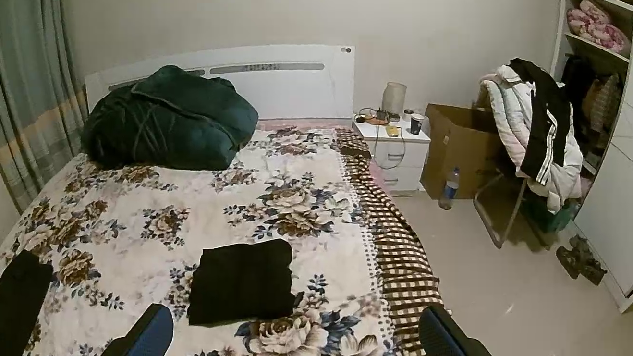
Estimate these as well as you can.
Looking at the cardboard box and the black garment, the one further back is the cardboard box.
In this image, the depth of the floral bedspread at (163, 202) is roughly 3.7 feet.
In this photo, of the dark green quilt and the bottle, the more distant one is the bottle.
